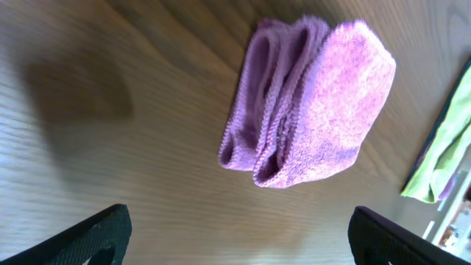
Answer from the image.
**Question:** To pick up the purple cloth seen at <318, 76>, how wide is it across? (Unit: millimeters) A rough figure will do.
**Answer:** Probably around 92 mm.

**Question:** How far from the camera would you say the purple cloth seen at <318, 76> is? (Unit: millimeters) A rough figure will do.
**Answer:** It's about 142 mm away.

